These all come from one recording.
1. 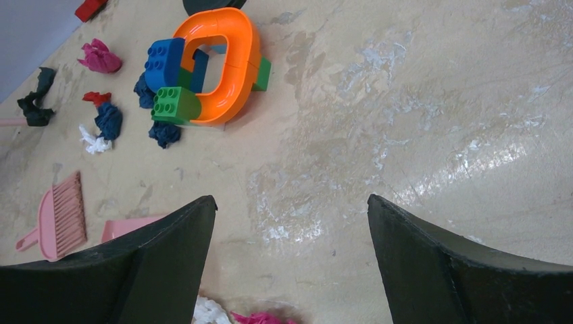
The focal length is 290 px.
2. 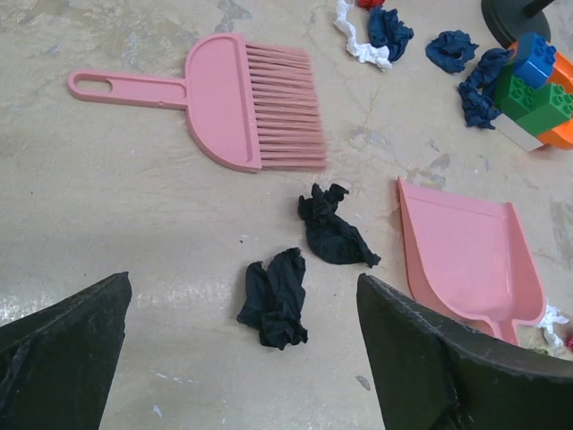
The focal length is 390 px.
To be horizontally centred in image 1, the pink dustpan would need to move right.
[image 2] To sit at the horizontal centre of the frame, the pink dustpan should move left.
